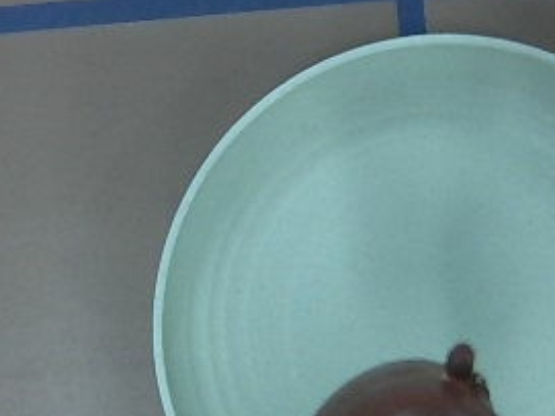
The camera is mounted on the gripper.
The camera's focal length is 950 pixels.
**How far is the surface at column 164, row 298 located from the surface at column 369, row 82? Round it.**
Roughly 4 in.

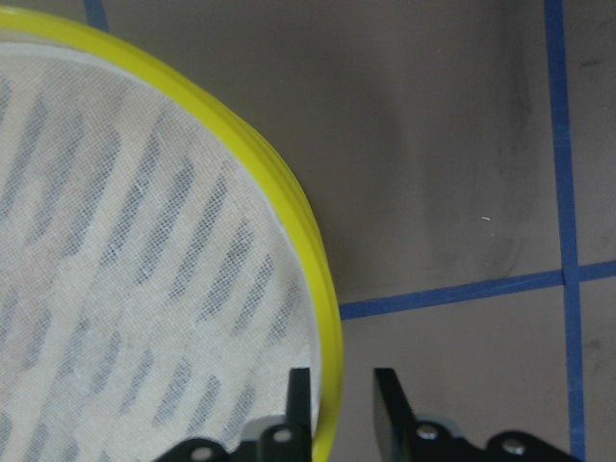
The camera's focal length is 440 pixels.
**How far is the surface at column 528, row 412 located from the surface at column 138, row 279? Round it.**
Roughly 10 in.

